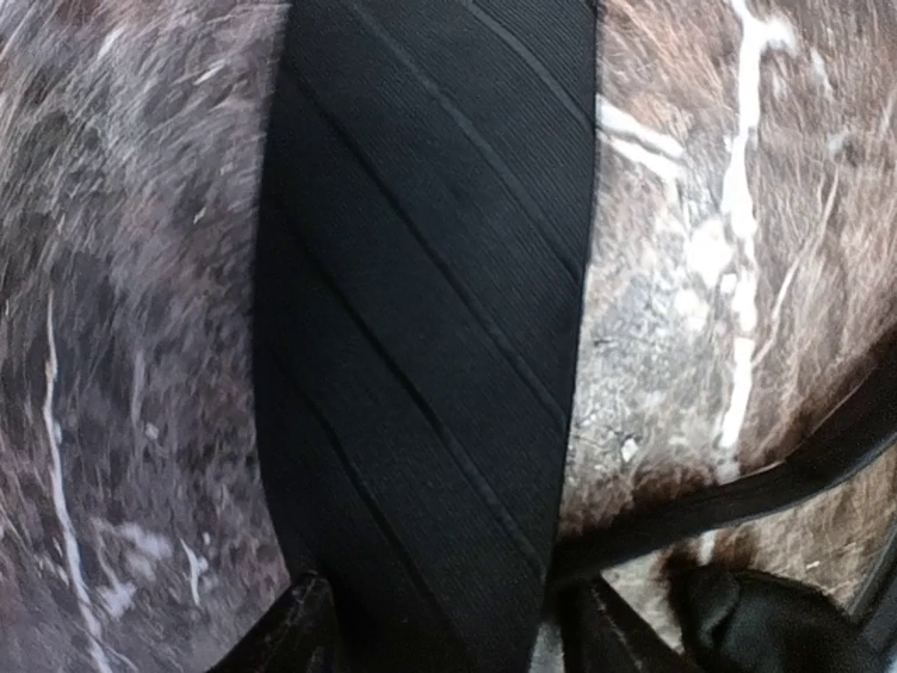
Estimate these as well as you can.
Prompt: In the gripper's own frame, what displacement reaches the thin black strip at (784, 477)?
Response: 7.8 cm to the right, 2.2 cm up, 0.5 cm forward

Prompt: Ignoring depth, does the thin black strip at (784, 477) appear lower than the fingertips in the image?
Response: no

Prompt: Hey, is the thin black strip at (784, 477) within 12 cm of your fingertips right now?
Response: yes

